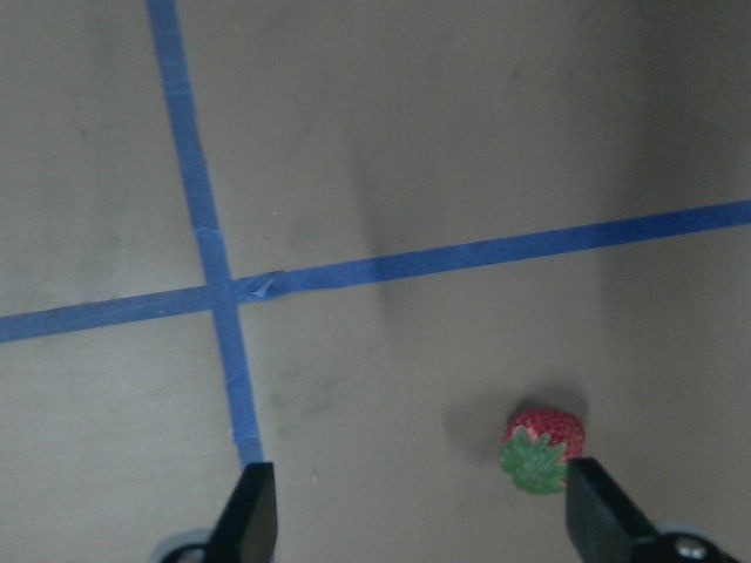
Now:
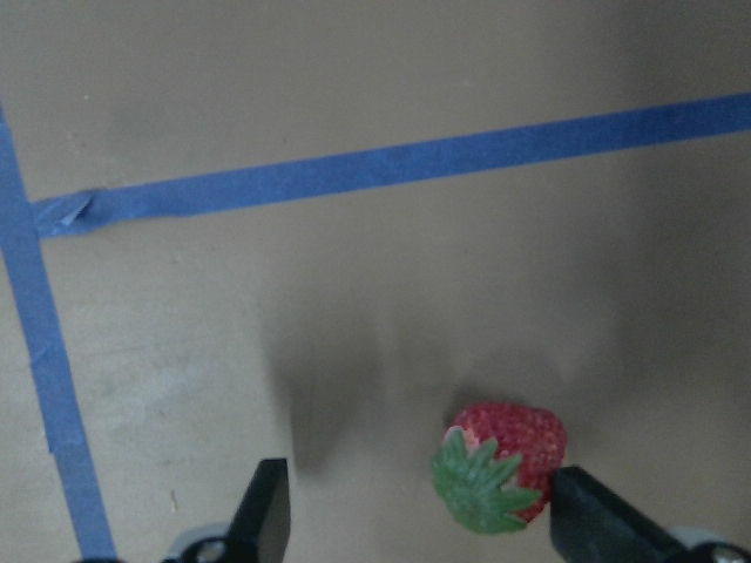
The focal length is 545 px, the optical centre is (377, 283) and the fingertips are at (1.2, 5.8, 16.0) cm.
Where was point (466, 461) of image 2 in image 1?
[531, 448]
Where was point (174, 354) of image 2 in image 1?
[321, 379]
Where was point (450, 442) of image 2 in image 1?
[517, 435]
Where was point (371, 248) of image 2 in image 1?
[456, 308]
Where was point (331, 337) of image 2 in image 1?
[427, 366]
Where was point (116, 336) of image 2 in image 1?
[284, 366]
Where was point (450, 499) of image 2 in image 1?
[518, 472]
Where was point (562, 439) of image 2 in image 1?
[583, 433]
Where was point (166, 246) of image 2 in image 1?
[321, 308]
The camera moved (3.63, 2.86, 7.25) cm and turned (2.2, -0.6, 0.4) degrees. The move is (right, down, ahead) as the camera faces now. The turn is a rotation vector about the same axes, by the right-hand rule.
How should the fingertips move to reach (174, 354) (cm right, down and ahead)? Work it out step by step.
In image 1: (321, 379)
Lens distortion: small
With the camera's turn undone = (321, 379) rotated by (-2.2, 0.6, -0.4) degrees = (327, 401)
Shift in x = 327 - 174 = 153 px
Pixels from centre = 327 - 377 = -50 px
Depth = (focal length * move right - pixels from centre * move ahead) / shift = (545 * 3.63 - (-50) * 7.25) / 153 = (1978.35 - (-362.5)) / 153 = 2340.85 / 153 = 15.3 cm
Right of the camera = (x - centre x) * depth / focal length = (174 - 377) * 15.3 / 545 = -5.7 cm
Down from the camera = (y - centre y) * depth / focal length = (354 - 283) * 15.3 / 545 = 2.0 cm
Offset = (right, down, depth) - fingertips = (-5.7, 2.0, 15.3) - (1.2, 5.8, 16.0) = (-6.9, -3.8, -0.7) cm
Between the fingers? no
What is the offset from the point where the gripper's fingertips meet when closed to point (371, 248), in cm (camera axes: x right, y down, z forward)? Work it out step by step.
In image 1: (456, 308)
Lens distortion: small
With the camera's turn undone = (456, 308) rotated by (-2.2, 0.6, -0.4) degrees = (462, 328)
Shift in x = 462 - 371 = 91 px
Pixels from centre = 462 - 377 = 85 px
Depth = (focal length * move right - pixels from centre * move ahead) / shift = (545 * 3.63 - 85 * 7.25) / 91 = (1978.35 - 616.25) / 91 = 1362.1 / 91 = 15.0 cm
Right of the camera = (x - centre x) * depth / focal length = (371 - 377) * 15.0 / 545 = -0.2 cm
Down from the camera = (y - centre y) * depth / focal length = (248 - 283) * 15.0 / 545 = -1.0 cm
Offset = (right, down, depth) - fingertips = (-0.2, -1.0, 15.0) - (1.2, 5.8, 16.0) = (-1.4, -6.8, -1.0) cm
Between the fingers? no
